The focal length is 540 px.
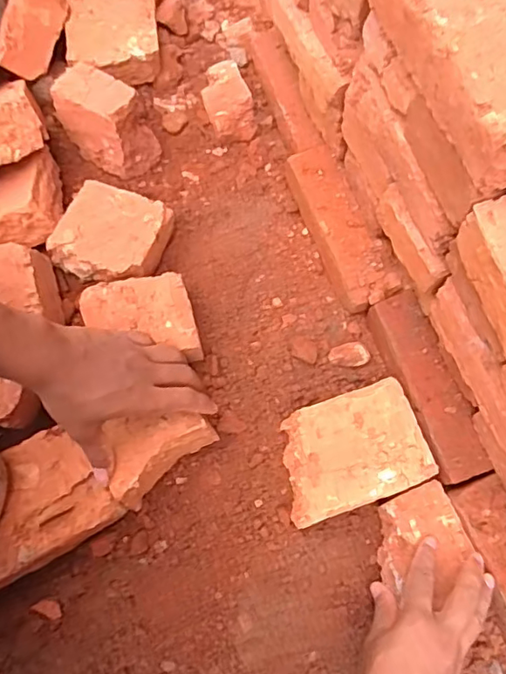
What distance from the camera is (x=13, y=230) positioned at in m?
0.595

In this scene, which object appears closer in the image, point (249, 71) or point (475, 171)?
point (475, 171)

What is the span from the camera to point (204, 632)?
1.669 ft

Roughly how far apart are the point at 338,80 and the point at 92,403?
0.381 metres

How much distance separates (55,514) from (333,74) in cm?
49.5

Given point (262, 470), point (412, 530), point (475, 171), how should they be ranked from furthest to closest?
point (262, 470)
point (412, 530)
point (475, 171)

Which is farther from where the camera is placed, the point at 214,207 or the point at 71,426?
the point at 214,207

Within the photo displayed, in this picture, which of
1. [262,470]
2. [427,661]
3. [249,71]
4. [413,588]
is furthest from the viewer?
[249,71]

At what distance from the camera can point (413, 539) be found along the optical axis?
18.95 inches

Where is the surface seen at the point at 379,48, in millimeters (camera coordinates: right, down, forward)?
(104, -234, 437)

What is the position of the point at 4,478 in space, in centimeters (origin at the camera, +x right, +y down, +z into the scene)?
(-21.5, 12.4, 49.0)

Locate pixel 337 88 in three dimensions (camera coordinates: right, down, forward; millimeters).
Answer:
(84, -245, 534)

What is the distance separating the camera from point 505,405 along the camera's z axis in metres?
0.419

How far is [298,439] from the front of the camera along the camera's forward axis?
1.686ft

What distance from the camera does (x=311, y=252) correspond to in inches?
25.20

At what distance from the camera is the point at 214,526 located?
1.766ft

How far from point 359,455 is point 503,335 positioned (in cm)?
19.3

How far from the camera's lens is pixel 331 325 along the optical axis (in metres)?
0.605

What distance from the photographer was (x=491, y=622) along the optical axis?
0.495m

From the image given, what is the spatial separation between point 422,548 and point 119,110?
528 mm

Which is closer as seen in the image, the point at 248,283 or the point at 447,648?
the point at 447,648

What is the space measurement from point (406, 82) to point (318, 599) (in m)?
0.465

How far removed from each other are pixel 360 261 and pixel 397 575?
12.45 inches
